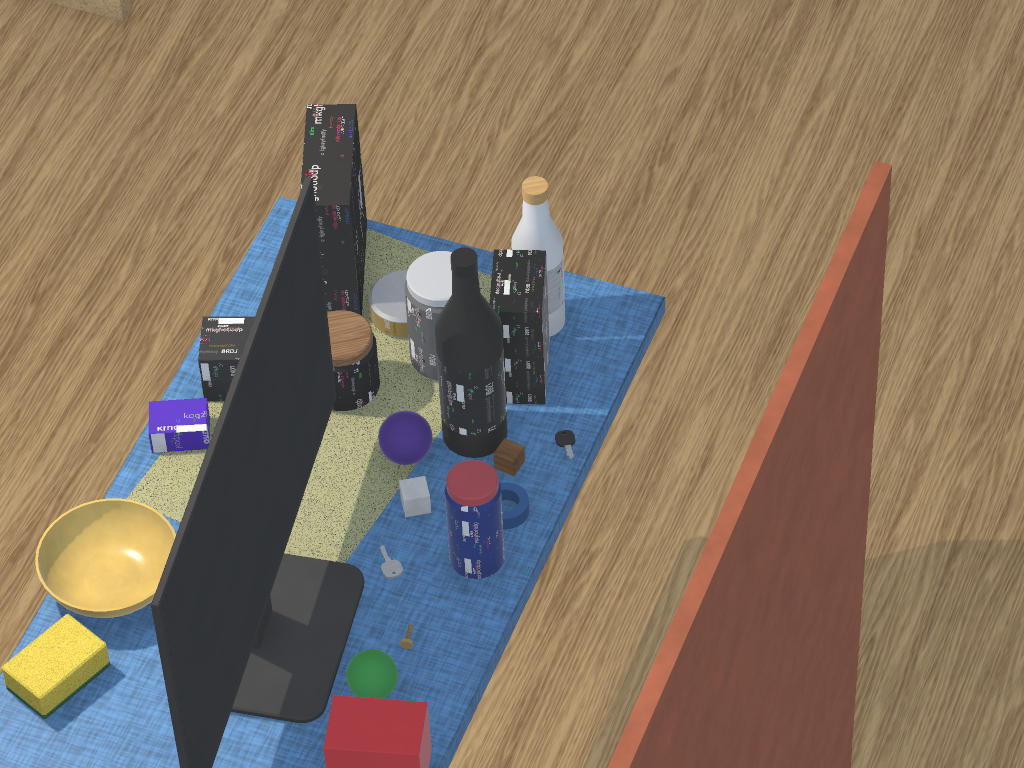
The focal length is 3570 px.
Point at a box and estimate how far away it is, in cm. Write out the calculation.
Position in the image: (377, 733)
Endpoints: (326, 731), (429, 731)
Size in the image = 429 - 326 = 103 px
Actual size ≈ 10.9 cm
Depth = focal length · actual size / size in the image = 3570 · 10.9 / 103 = 377.8 cm
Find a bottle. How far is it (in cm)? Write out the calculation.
Position in the image: (470, 364)
Endpoints: (436, 354), (502, 350)
Size in the image = √((502 - 436)² + (354 - 350)²) = 66 px
Actual size ≈ 7.4 cm
Depth = focal length · actual size / size in the image = 3570 · 7.4 / 66 = 400.3 cm
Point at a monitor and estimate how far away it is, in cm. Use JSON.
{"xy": [241, 521], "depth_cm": 373.8}
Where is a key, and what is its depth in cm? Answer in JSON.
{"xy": [390, 566], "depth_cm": 402.9}
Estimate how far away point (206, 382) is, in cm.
417.5
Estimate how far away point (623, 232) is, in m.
5.65
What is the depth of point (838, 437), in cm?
411.9
